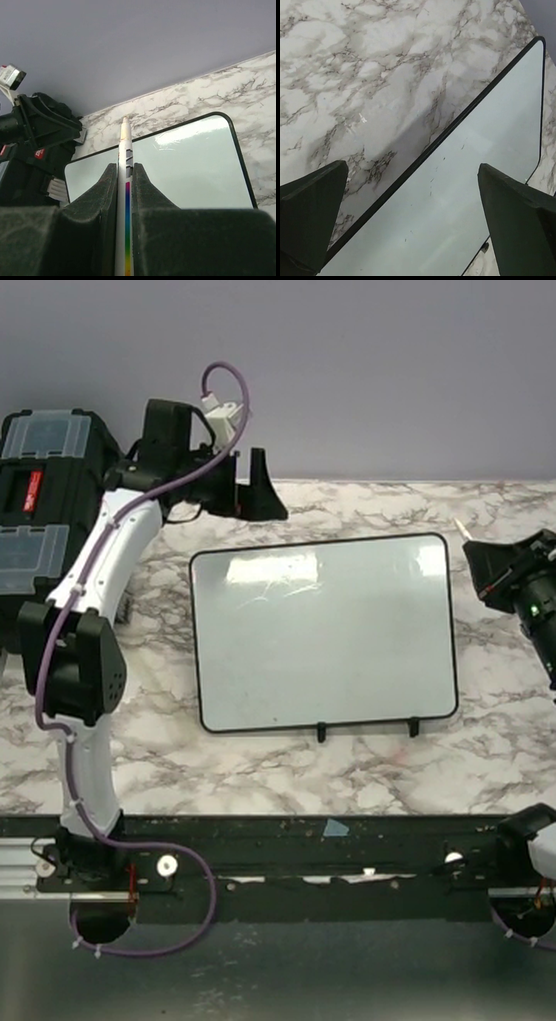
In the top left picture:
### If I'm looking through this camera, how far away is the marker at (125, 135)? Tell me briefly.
Its depth is about 16.4 centimeters.

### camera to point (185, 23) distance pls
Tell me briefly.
Depth: 56.8 centimeters.

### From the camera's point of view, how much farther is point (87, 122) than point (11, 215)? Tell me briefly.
by 86.7 centimeters

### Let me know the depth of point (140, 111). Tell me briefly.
It's roughly 75.8 centimeters from the lens.

